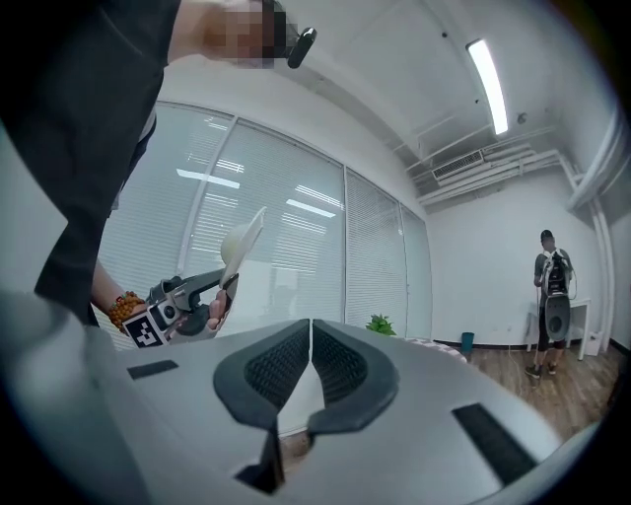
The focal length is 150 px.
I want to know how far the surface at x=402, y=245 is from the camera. Around 183.4 cm.
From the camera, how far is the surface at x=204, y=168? Around 76.3 cm.
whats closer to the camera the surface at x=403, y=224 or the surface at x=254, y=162 The surface at x=254, y=162.
